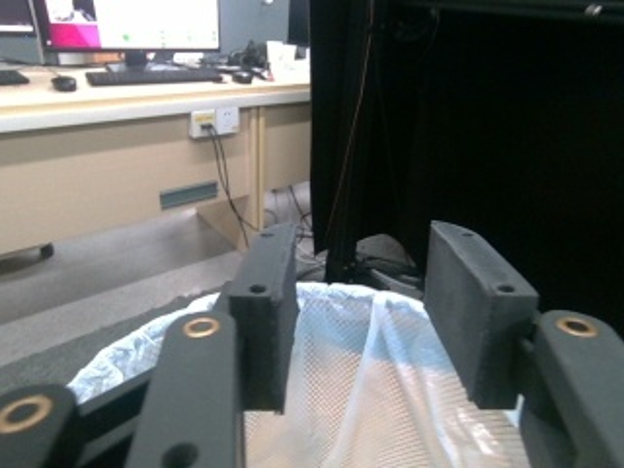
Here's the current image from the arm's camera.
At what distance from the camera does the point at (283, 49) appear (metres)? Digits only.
1.95
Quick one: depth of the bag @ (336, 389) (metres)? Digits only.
0.27
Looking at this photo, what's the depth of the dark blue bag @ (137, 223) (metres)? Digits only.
Not visible.
